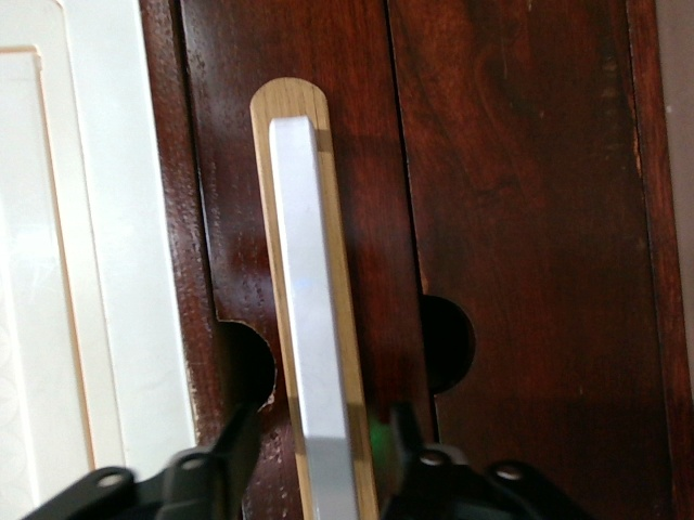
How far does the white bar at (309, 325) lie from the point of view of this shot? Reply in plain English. It's about 13.2 centimeters away.
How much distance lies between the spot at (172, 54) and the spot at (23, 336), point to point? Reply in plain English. The distance is about 12.2 centimeters.
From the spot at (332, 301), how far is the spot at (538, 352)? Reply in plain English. Approximately 9.0 centimeters.
